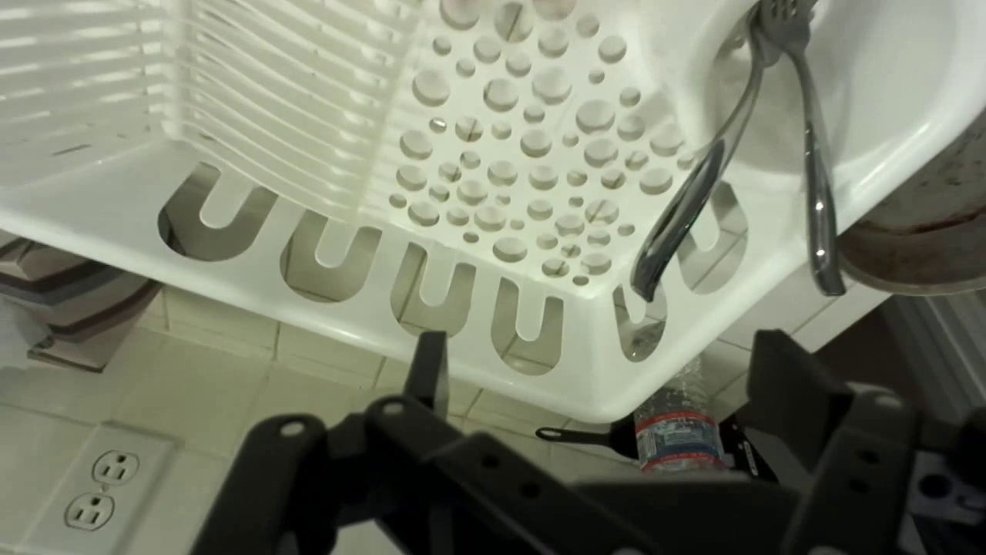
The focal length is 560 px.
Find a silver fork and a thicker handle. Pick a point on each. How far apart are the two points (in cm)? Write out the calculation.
Silver fork: at (789, 25), depth ≈ 27.0 cm
Thicker handle: at (823, 251), depth ≈ 26.0 cm
Difference in the image plane ≈ 10.9 cm
Depth difference = 27.0 - 26.0 = 1.0 cm
Straight-line distance = √(difference in the image plane² + depth difference²) = √(10.9² + 1.0²) = 10.9 cm
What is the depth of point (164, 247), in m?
0.366
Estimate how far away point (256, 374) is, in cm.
61.9
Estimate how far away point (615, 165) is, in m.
0.408
